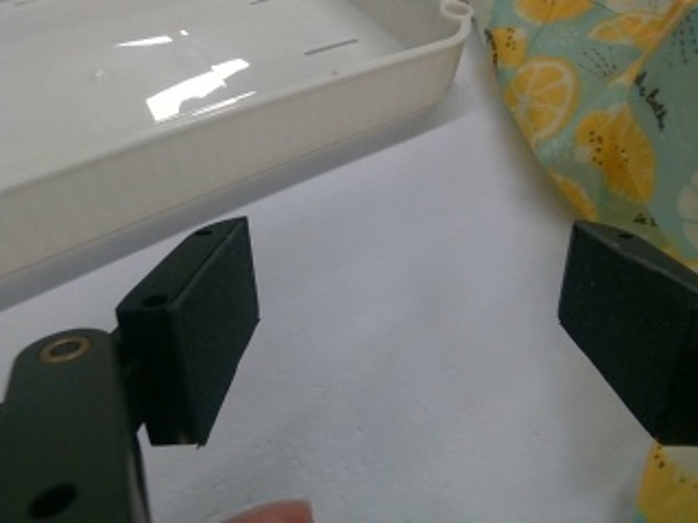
[request] Estimate depth: the spot at pixel <155, 88>. In centimeters, please. Just the number.
[reply] 24
[request] Estimate depth: the spot at pixel <398, 317>. In centimeters, please. Just the number.
[reply] 17
[request] Estimate depth: the spot at pixel <378, 349>. In centimeters, please. Just the number.
[reply] 16
[request] Estimate depth: the spot at pixel <273, 288>. In centimeters, please. Just the number.
[reply] 18
[request] Estimate depth: the spot at pixel <234, 68>. In centimeters, please. Just the number.
[reply] 25
[request] Estimate depth: the spot at pixel <374, 482>. In centimeters, please. Just the number.
[reply] 14
